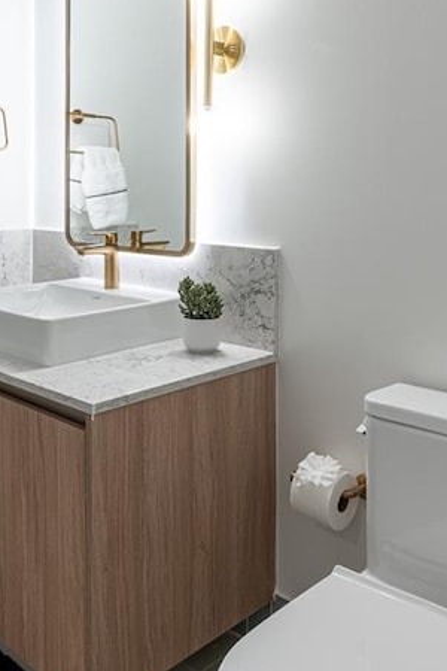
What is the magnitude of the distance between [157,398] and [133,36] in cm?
112

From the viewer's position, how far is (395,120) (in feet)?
5.69

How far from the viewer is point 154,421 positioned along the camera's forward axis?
1.79 metres

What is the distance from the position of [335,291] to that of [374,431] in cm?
37

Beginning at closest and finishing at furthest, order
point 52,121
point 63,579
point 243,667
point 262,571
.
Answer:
point 243,667
point 63,579
point 262,571
point 52,121

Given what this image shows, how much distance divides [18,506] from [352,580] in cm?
75

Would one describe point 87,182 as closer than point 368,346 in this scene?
No

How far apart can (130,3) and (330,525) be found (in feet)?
4.99

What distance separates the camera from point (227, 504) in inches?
79.0

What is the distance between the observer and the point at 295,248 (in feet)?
6.52

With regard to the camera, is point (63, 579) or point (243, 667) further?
point (63, 579)

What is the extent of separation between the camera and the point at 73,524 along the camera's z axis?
173cm

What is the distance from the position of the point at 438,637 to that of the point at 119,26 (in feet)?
5.82

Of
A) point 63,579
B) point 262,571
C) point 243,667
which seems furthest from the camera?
point 262,571

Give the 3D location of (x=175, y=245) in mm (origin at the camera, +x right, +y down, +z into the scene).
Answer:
(-136, -254, 2240)

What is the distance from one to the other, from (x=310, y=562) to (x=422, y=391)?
61cm

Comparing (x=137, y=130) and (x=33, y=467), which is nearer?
(x=33, y=467)

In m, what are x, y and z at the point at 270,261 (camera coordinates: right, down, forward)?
(0.12, -0.19, 2.03)

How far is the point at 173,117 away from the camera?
218cm

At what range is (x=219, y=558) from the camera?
6.59 ft

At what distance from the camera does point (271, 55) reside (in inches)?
76.9

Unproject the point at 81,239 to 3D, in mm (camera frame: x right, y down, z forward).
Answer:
(-457, -309, 2549)

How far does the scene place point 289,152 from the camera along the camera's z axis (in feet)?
6.42
